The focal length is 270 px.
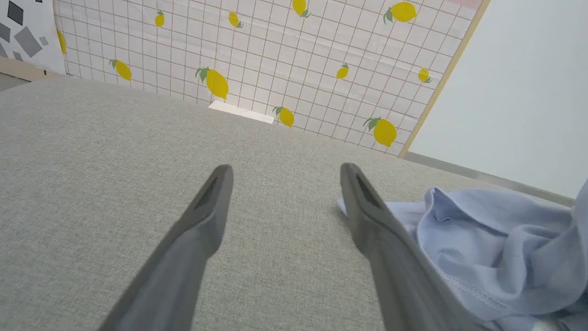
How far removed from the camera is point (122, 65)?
890 millimetres

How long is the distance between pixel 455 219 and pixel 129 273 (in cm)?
27.8

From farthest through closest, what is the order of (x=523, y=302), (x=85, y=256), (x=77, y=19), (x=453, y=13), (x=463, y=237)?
1. (x=77, y=19)
2. (x=453, y=13)
3. (x=463, y=237)
4. (x=523, y=302)
5. (x=85, y=256)

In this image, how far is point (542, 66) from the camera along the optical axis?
942 mm

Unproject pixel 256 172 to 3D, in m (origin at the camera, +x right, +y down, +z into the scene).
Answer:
(-0.042, 0.007, 0.297)

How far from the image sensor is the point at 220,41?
822 mm

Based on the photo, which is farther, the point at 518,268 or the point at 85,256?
the point at 518,268

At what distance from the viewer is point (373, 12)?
74.8 centimetres

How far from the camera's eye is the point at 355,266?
231 millimetres

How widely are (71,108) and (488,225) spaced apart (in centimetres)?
47.4

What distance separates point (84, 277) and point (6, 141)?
7.51 inches

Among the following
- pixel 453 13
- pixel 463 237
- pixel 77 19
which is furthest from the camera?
pixel 77 19

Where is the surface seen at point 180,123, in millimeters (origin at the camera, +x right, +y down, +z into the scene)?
(-149, -56, 344)

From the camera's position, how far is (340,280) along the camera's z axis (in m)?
0.22

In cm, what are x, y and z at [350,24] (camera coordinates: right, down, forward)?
(16.1, -40.5, 76.9)

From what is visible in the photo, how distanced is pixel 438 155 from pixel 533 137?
35.0 cm

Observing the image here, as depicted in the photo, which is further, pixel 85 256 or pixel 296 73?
pixel 296 73

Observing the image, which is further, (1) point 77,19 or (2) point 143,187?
(1) point 77,19

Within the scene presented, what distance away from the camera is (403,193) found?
34.6 cm

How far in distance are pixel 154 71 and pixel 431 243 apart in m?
0.97

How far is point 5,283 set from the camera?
0.488 ft

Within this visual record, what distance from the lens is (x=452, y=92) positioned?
3.355ft

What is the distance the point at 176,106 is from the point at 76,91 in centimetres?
13.9
